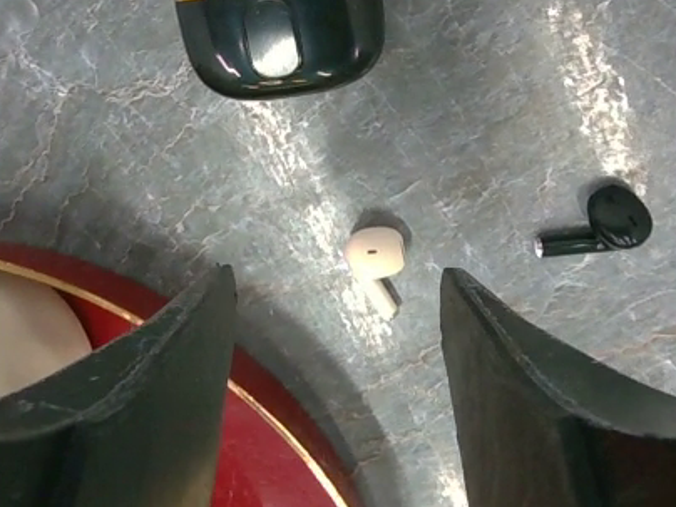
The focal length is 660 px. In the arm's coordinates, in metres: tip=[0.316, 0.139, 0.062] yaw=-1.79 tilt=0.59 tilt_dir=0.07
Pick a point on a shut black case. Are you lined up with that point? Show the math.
Shut black case: pixel (278, 4)
Spot straight below the gripper: (371, 208)
Error right in the picture ≈ -0.019 m
Error up in the picture ≈ 0.059 m
Picture right, in the arm's axes = (cos(yaw), sin(yaw)) = (cos(-1.79), sin(-1.79)) = (-0.217, -0.976)
Picture up, in the arm's axes = (-sin(yaw), cos(yaw)) = (0.976, -0.217)
Move = error right × picture right + error up × picture up = -0.019 × (-0.217, -0.976) + 0.059 × (0.976, -0.217) = (0.062, 0.006) m
Target = tip + move = (0.316, 0.139) + (0.062, 0.006) = (0.378, 0.145) m
Length of the move = √(0.062² + 0.006²) = 0.062 m
Lined up (within 0.02 m)? 0.062 ≥ 0.02, so no
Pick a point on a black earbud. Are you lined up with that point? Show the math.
Black earbud: pixel (596, 223)
Spot straight below the gripper: (371, 208)
Error right in the picture ≈ 0.064 m
Error up in the picture ≈ 0.002 m
Picture right, in the arm's axes = (cos(yaw), sin(yaw)) = (cos(-1.79), sin(-1.79)) = (-0.217, -0.976)
Picture up, in the arm's axes = (-sin(yaw), cos(yaw)) = (0.976, -0.217)
Move = error right × picture right + error up × picture up = 0.064 × (-0.217, -0.976) + 0.002 × (0.976, -0.217) = (-0.012, -0.063) m
Target = tip + move = (0.316, 0.139) + (-0.012, -0.063) = (0.304, 0.076) m
Length of the move = √((-0.012)² + (-0.063)²) = 0.064 m
Lined up (within 0.02 m)? 0.064 ≥ 0.02, so no
